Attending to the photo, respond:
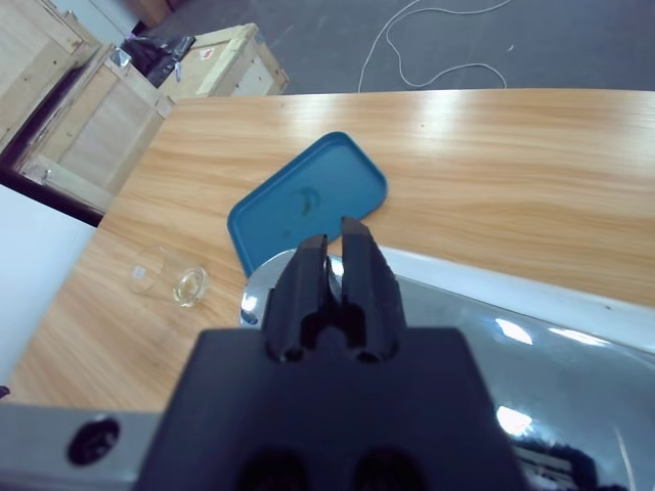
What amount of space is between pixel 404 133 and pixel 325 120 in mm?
140

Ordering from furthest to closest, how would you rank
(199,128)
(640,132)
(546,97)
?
(199,128)
(546,97)
(640,132)

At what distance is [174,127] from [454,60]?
1342 millimetres

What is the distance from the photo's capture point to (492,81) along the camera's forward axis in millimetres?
1291

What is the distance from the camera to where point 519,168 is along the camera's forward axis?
333 millimetres

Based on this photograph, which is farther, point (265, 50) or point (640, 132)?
point (265, 50)

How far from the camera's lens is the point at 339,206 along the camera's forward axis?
410 millimetres

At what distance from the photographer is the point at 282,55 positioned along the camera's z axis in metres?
2.041

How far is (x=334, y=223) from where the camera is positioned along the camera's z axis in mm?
403

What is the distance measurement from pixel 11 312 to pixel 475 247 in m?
0.884

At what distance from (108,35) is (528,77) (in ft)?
15.538

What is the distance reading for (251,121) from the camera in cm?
56.5

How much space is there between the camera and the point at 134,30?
384.0 cm

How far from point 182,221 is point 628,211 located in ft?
1.977

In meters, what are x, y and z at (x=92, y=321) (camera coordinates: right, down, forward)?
(-0.434, 0.111, 0.538)

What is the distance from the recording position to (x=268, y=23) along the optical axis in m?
2.300

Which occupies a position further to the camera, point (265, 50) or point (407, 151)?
point (265, 50)

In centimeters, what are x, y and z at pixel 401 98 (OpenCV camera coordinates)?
(9.6, -23.2, 43.8)

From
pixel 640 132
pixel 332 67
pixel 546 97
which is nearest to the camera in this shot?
pixel 640 132

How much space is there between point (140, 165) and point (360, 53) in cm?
152.4

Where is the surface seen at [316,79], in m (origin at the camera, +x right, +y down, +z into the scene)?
(-0.110, -1.064, 1.791)

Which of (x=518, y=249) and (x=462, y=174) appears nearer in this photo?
(x=518, y=249)

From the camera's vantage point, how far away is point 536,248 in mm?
298
